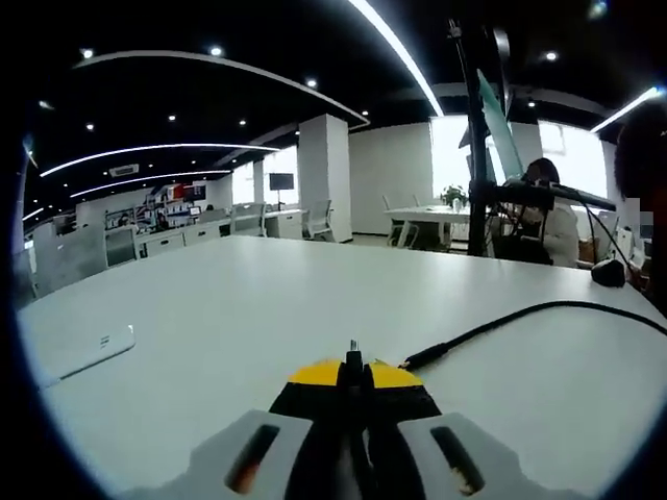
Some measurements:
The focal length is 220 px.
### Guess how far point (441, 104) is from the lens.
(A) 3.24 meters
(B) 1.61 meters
A

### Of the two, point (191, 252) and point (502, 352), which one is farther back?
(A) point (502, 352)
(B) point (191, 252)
B

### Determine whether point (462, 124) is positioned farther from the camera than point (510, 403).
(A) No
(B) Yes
B

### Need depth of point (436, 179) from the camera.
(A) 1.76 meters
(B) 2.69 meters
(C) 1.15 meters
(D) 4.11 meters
D

